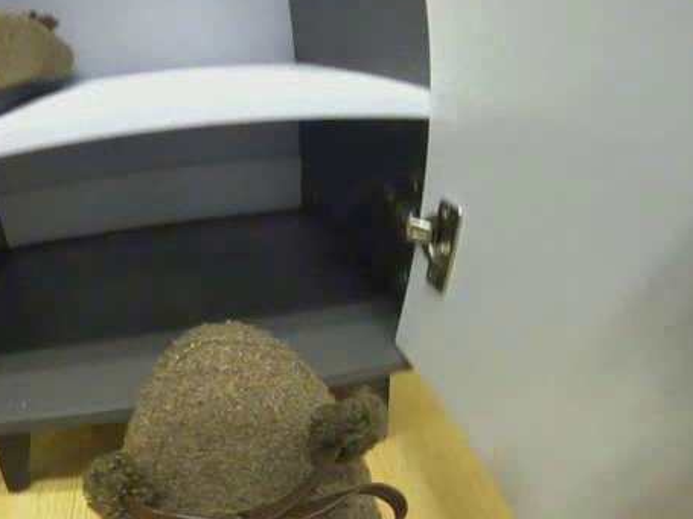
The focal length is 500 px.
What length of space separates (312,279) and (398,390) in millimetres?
145

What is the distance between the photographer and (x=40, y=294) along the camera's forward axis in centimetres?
36.1

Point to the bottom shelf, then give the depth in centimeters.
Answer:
(143, 308), 35.4 centimeters

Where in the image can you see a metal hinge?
(436, 241)

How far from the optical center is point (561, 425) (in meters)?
0.201

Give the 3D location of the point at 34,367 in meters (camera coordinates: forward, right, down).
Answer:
(0.276, -0.204, 0.081)

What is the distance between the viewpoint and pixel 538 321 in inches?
8.68

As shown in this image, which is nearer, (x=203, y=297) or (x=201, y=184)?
(x=203, y=297)

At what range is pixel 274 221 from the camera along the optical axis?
518mm

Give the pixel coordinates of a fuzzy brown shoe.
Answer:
(242, 496)

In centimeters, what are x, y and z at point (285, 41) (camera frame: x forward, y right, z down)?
(51.0, -4.2, -27.6)

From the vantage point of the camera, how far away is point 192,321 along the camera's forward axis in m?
0.343

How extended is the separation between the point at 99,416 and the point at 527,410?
0.239 metres

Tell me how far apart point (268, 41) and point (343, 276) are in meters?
0.307

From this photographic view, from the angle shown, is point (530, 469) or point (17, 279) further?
point (17, 279)

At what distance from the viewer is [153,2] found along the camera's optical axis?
1.402 ft

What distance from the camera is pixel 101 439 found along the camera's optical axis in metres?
0.344

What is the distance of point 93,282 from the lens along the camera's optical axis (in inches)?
15.12

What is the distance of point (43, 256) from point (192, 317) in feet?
0.673
